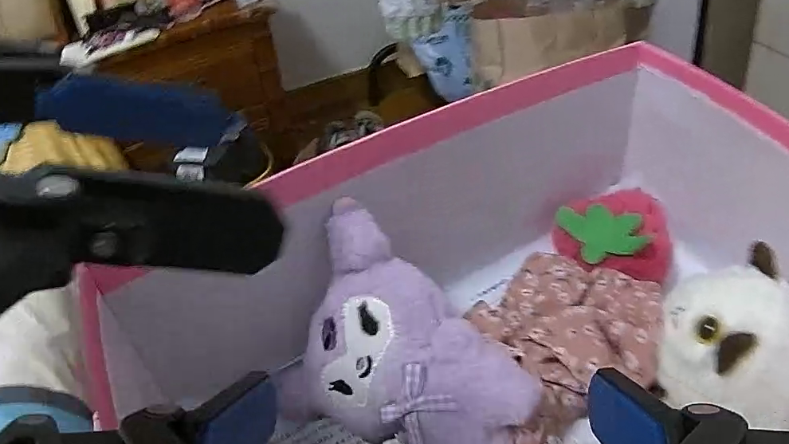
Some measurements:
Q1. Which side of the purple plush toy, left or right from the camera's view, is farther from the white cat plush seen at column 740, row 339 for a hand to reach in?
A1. Left

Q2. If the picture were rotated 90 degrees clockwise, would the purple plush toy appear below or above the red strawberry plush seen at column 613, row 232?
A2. Above

